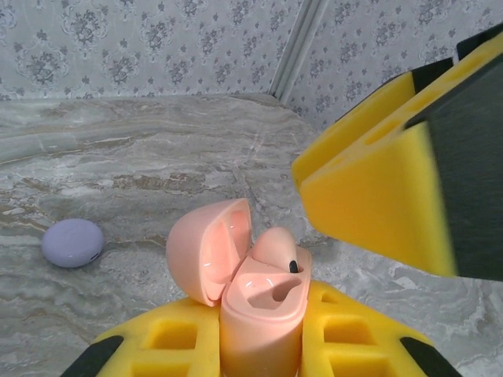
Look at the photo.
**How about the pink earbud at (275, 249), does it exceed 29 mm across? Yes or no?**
No.

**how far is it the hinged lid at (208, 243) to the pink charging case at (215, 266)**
8 mm.

